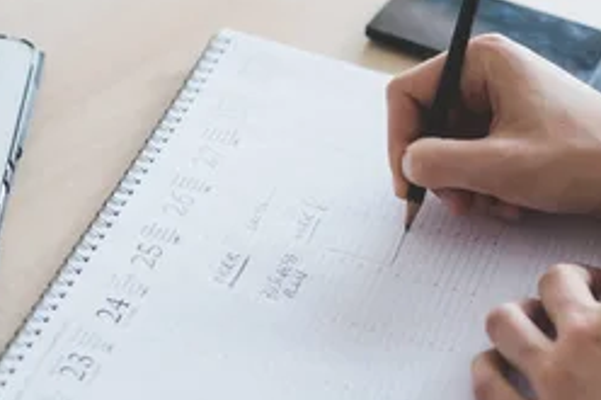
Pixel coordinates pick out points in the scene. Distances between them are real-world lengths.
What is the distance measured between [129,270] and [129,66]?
0.21 metres

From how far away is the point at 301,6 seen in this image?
1074 millimetres

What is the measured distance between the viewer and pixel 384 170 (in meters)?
0.93

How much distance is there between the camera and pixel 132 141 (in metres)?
0.97

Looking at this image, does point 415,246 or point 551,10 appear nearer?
point 415,246

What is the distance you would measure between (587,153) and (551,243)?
0.18 ft

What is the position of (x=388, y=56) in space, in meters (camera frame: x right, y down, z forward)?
(0.06, -0.09, 1.03)

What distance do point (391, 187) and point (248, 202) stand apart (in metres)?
0.09

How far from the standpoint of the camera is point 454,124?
94cm

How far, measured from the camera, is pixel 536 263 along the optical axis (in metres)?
0.87

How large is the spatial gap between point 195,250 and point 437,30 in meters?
0.27

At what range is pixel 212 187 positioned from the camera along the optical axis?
0.91 metres

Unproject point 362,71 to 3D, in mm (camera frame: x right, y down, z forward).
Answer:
(40, -82, 1000)

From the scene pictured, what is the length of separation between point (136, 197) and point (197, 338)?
0.40ft

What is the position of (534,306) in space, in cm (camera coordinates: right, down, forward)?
(12, 6, 82)

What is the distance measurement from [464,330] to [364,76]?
0.76ft

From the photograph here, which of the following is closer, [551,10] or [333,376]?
[333,376]

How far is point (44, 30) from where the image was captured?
1.05 metres

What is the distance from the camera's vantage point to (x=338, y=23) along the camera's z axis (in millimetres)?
1059

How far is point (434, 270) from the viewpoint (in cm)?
86
